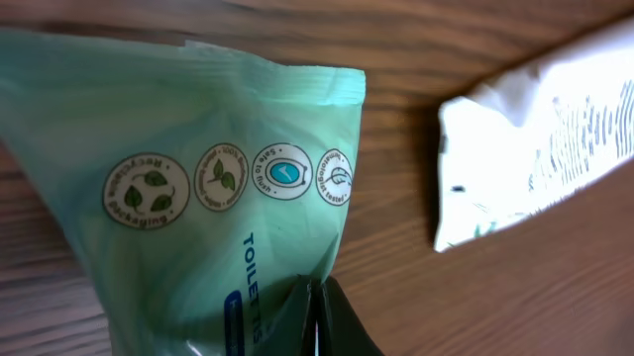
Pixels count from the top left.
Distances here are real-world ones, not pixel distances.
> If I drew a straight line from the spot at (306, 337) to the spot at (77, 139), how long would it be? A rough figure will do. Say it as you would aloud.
Seven centimetres.
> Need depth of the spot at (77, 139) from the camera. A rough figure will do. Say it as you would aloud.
Eight centimetres.
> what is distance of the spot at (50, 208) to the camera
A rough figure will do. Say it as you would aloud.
Eight centimetres.
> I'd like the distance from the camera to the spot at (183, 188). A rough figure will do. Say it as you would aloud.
Nine centimetres.
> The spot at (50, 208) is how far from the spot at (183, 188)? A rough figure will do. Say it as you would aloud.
Three centimetres.
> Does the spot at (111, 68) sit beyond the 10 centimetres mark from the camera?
No.
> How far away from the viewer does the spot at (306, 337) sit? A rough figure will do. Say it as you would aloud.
Seven centimetres.
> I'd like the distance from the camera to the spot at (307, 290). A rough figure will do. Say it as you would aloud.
Eight centimetres.
